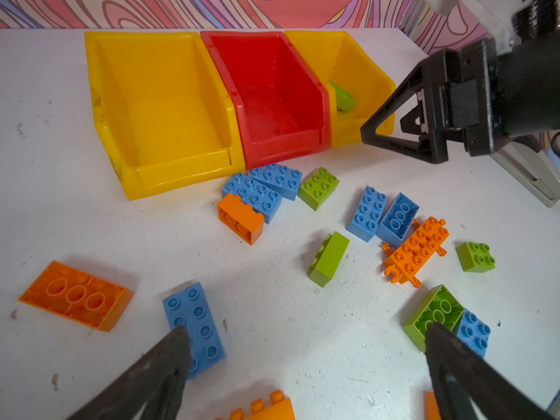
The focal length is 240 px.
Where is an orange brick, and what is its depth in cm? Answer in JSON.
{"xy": [237, 215], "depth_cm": 24.2}
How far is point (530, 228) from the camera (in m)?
0.376
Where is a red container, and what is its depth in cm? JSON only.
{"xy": [279, 95], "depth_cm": 39.6}
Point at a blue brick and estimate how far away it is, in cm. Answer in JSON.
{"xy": [186, 307], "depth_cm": 20.3}
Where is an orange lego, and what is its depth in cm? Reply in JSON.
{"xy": [67, 292], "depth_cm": 19.0}
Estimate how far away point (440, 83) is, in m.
0.158
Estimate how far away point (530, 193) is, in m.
0.421
